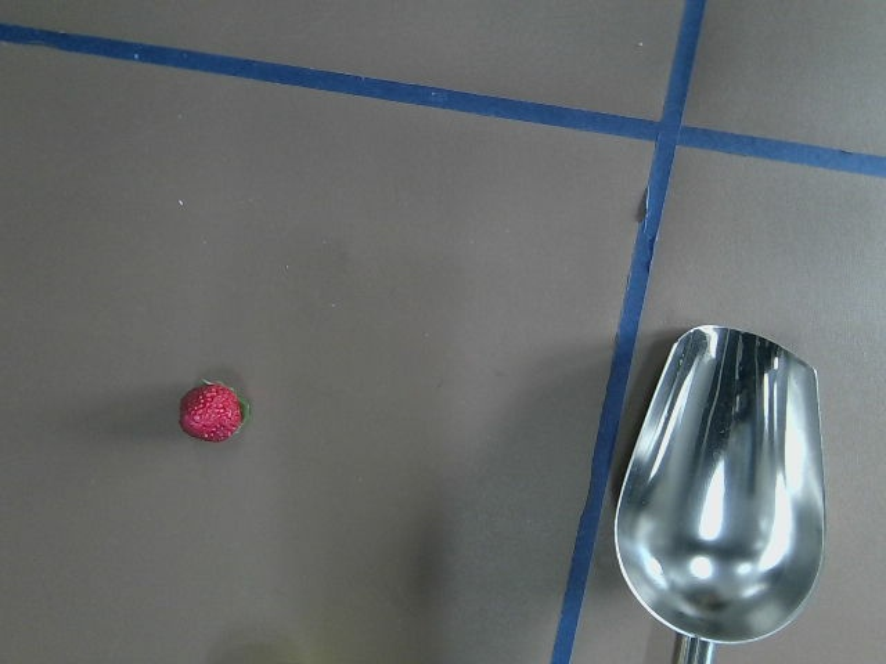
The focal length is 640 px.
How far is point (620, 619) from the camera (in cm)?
35.0
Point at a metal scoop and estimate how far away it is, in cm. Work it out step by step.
Position in the image: (721, 504)
Endpoints: (620, 495), (823, 495)
Apparent size = 823 − 620 = 203 px
Physical size ≈ 9.8 cm
Depth = focal length × physical size ÷ apparent size = 640 × 9.8 ÷ 203 = 30.9 cm
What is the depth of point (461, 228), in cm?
33.9
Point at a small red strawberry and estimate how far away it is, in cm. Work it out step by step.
Position in the image: (213, 414)
Endpoints: (188, 393), (233, 433)
Apparent size = √((233 − 188)² + (433 − 393)²) = 60 px
Physical size ≈ 3.1 cm
Depth = focal length × physical size ÷ apparent size = 640 × 3.1 ÷ 60 = 33.1 cm
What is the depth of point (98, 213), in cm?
35.6
